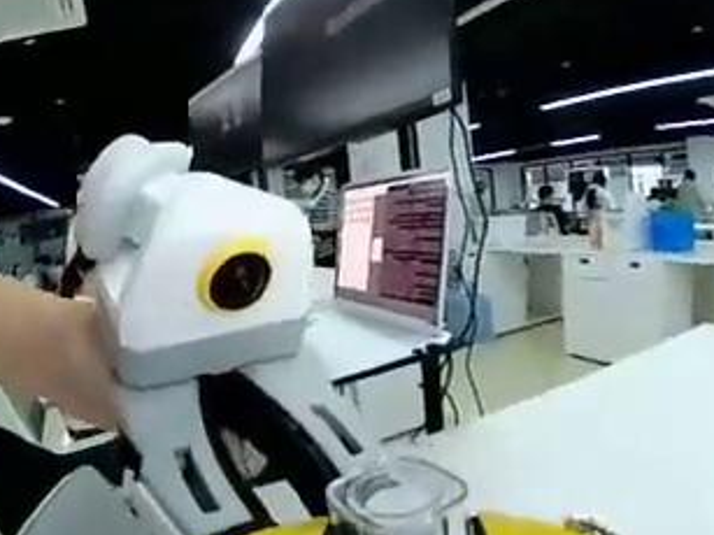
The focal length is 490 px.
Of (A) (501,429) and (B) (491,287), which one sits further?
(B) (491,287)

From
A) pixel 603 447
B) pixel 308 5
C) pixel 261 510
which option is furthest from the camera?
pixel 308 5

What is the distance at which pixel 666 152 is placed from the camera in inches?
183.58

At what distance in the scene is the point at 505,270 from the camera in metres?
3.762

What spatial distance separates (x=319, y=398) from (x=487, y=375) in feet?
9.592

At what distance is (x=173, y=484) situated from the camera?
13.4 cm

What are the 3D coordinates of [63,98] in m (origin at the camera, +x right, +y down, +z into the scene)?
(-2.705, -1.568, 3.715)

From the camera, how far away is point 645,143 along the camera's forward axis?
4886mm

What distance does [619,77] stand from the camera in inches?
167.30

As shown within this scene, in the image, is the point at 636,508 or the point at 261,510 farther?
the point at 636,508

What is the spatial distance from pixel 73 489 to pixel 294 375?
235 millimetres

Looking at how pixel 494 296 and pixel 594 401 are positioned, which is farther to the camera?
pixel 494 296

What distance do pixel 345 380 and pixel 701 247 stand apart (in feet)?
9.448

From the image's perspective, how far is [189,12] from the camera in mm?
2847

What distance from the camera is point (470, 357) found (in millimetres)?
3327

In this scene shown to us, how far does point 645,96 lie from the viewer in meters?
4.549

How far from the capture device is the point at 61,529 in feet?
0.805

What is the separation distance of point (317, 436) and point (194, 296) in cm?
6.6

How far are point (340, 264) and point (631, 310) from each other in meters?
2.271

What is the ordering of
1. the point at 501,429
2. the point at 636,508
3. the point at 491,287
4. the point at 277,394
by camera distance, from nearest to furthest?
1. the point at 277,394
2. the point at 636,508
3. the point at 501,429
4. the point at 491,287

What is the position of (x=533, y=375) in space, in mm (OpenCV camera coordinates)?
(1077, 658, 2805)

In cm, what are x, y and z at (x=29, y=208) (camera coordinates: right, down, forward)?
(-370.2, -72.3, 458.5)

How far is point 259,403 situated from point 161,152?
100 millimetres
